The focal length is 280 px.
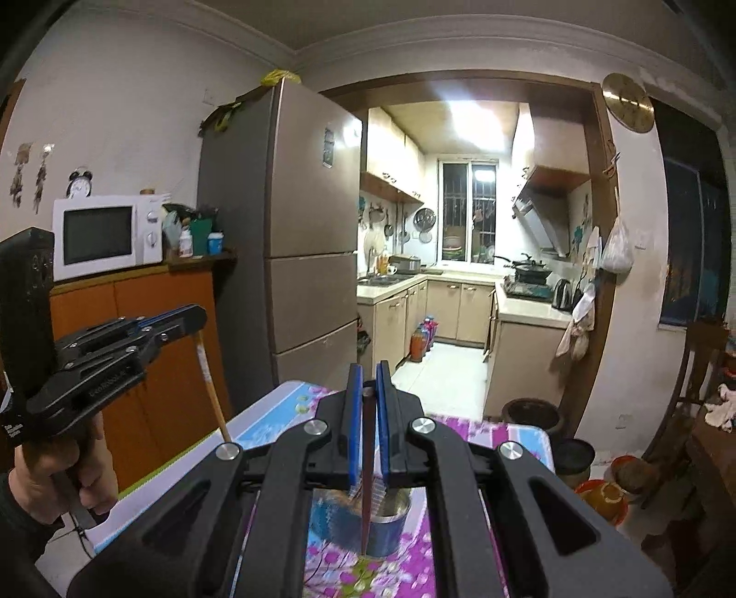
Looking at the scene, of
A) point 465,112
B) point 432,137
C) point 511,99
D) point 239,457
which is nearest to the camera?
point 239,457

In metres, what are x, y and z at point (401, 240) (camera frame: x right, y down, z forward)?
(0.412, -0.819, 3.578)

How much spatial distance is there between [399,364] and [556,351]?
5.068ft

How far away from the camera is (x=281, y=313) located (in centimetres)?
98.4

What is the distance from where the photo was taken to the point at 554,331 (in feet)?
4.523

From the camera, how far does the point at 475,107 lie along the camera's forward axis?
5.881ft

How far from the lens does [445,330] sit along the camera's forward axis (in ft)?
10.497

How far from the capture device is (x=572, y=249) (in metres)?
1.655

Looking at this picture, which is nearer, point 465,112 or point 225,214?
point 225,214

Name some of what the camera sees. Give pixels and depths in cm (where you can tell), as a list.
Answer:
- table (276, 419): 65.5 cm
- microwave (106, 237)
- fridge (299, 239): 101.0 cm
- blue holder (359, 520)

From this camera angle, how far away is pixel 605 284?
1016mm

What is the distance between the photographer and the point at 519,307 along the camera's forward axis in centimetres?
164.0

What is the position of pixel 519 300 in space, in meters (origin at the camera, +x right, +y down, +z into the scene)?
(1.101, -0.026, 1.875)

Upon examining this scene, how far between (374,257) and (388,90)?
186.5 cm

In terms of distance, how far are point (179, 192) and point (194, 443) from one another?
1.135 metres

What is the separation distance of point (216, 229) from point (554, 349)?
1.839 m

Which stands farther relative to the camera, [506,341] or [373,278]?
[373,278]

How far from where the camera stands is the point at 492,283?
282.1cm
